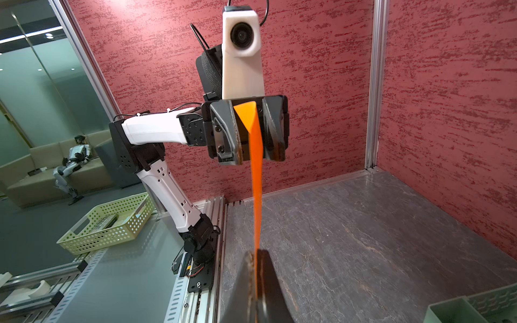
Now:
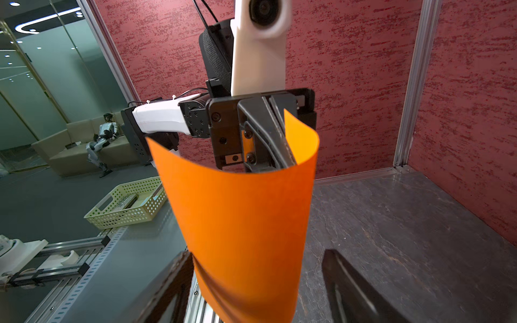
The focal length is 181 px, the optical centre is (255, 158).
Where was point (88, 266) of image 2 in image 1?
[62, 294]
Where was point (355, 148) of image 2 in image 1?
[330, 153]
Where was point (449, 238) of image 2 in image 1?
[415, 225]
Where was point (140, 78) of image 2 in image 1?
[123, 94]
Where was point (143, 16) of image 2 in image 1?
[127, 37]
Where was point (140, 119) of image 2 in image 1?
[129, 131]
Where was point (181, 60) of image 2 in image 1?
[165, 78]
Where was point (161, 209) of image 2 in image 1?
[144, 227]
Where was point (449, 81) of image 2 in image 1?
[400, 92]
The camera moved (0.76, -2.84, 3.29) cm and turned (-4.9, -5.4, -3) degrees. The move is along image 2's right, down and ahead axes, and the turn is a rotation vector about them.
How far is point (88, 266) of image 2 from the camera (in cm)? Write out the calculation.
Match in image 1: (62, 294)
Lens distortion: small, but non-square pixels can throw off triangulation
Depth by eye ≈ 62.9 cm
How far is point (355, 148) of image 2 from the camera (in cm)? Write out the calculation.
Match in image 1: (330, 153)
Lens distortion: small
Corrected for the turn = (330, 153) rotated by (4.9, 5.4, 3) degrees = (352, 141)
Disparity in y = 141 − 148 = -7 px, too small to triangulate
Depth by eye ≈ 77.4 cm
